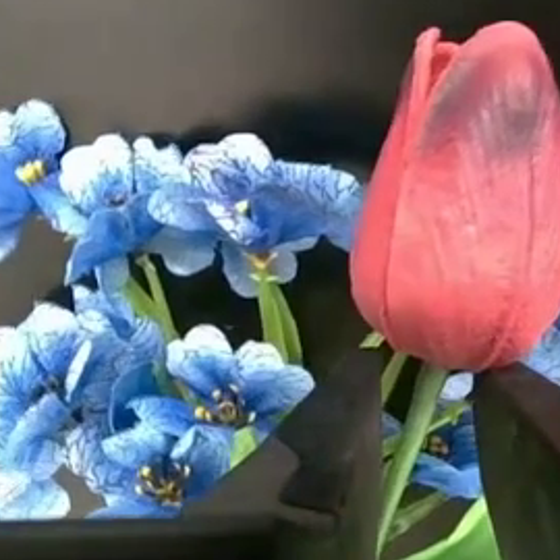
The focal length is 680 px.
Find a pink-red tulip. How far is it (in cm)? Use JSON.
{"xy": [467, 258], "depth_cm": 9.0}
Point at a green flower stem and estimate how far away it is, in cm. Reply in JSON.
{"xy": [291, 341], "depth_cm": 13.2}
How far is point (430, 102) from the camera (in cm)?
8.8
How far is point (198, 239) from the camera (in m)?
0.127
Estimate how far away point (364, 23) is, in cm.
11.3
